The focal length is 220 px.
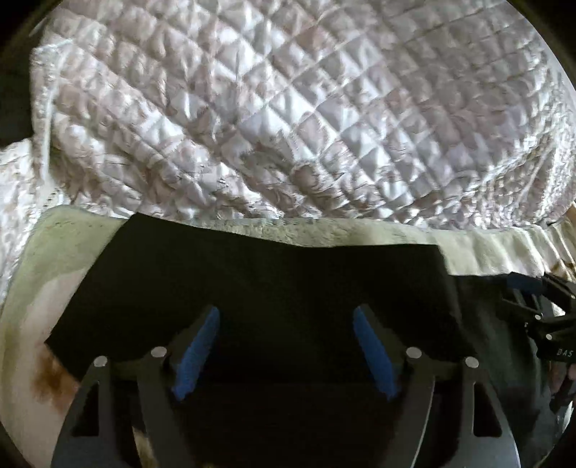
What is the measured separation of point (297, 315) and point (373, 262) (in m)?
0.07

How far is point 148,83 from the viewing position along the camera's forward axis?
4.95 inches

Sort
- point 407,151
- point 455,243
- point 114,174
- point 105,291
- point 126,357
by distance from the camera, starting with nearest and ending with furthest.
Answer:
point 126,357 → point 105,291 → point 114,174 → point 407,151 → point 455,243

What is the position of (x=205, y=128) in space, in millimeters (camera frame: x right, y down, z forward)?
(-69, -103, 163)

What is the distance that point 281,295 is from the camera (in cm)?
14.9

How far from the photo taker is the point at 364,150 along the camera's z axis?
0.20 metres

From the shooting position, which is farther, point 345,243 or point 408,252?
point 345,243

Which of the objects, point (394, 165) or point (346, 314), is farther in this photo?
point (394, 165)

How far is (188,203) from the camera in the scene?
0.20 meters

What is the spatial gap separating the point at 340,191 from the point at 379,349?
0.17 m

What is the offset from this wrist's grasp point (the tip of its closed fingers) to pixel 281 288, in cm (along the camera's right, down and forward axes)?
(-0.2, -0.6, 2.3)

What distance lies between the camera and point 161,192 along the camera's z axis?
0.642ft

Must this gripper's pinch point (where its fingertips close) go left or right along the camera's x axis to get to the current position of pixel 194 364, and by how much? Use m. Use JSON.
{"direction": "left", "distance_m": 0.038}

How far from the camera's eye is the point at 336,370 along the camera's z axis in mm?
117

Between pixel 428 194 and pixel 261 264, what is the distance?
222 mm

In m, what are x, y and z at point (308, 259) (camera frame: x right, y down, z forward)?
(0.018, 0.009, 0.167)

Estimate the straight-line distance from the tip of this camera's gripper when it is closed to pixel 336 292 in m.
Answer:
0.04

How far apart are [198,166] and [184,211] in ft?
0.16

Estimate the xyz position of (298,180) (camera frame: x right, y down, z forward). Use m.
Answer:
(0.014, -0.064, 0.206)

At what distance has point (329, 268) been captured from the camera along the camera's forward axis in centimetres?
15.9

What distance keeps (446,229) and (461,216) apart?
0.07 metres

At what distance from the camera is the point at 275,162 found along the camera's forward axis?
0.631 feet

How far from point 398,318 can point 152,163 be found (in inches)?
9.50

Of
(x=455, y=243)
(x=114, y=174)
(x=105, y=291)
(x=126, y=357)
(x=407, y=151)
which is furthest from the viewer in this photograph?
(x=455, y=243)

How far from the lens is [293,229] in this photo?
20.2 cm

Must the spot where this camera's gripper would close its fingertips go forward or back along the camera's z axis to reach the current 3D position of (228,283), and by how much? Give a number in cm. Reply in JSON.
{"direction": "forward", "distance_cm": 2.1}

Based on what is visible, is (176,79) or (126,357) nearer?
(126,357)
